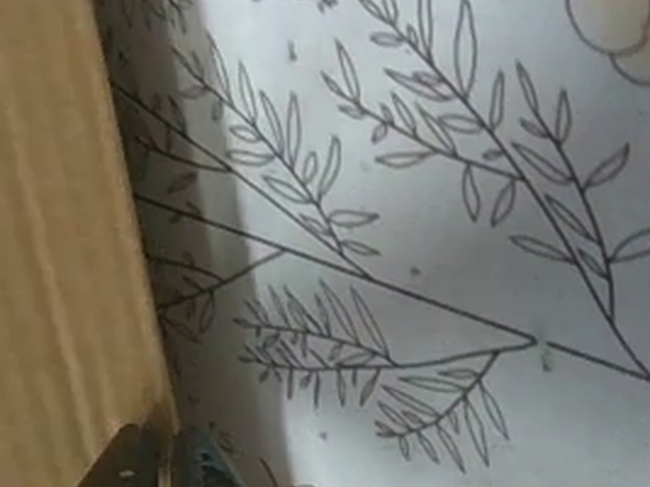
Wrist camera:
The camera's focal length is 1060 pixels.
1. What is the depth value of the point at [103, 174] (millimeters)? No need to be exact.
132
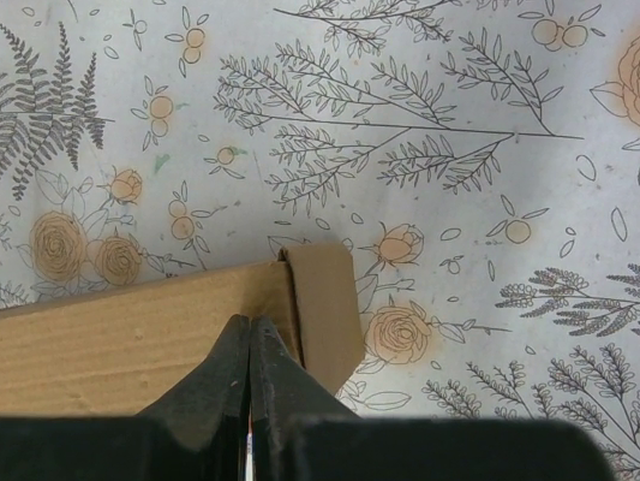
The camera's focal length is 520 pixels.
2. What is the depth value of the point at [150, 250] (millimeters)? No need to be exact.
260
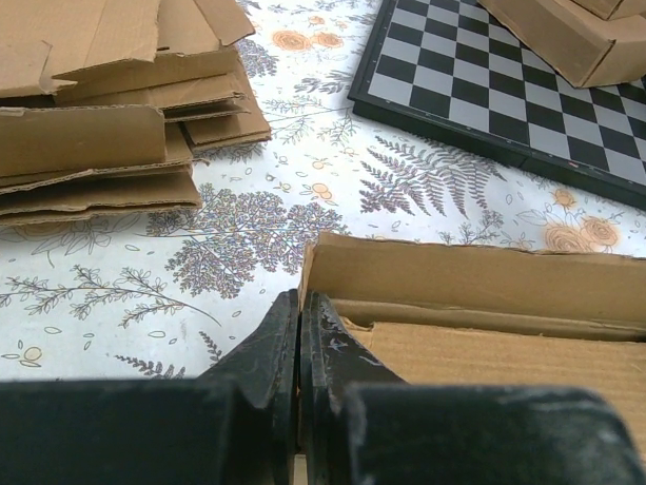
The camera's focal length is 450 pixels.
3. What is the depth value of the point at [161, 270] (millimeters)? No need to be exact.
262
